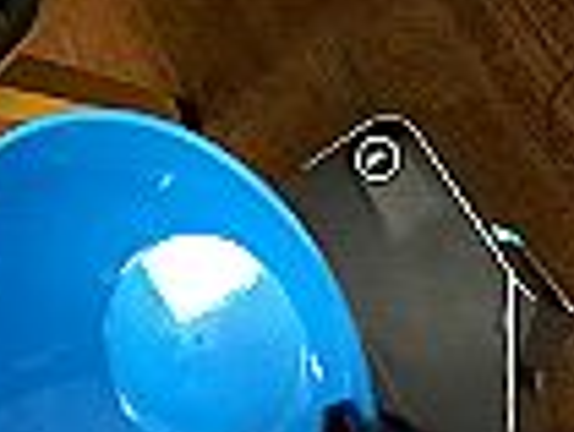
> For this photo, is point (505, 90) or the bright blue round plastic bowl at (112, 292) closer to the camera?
The bright blue round plastic bowl at (112, 292).
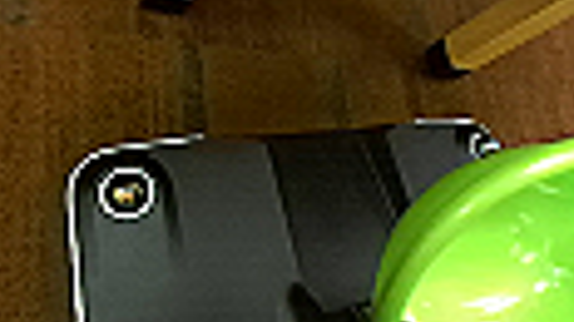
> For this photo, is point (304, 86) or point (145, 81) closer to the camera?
Point (145, 81).
